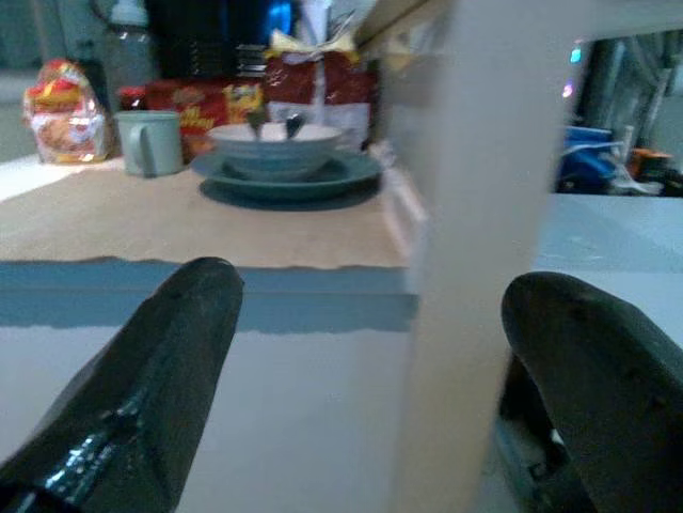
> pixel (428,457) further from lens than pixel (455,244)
Yes
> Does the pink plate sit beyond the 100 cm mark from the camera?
There isn't a pink plate in this view.
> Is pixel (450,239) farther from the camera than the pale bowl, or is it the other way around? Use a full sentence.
Between the pale bowl and pixel (450,239), the one that lies farther from the camera is the pale bowl.
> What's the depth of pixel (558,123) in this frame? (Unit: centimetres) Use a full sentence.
Pixel (558,123) lies at roughly 31.5 cm from the camera.
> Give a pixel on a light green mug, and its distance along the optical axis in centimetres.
(149,140), 57.2 cm
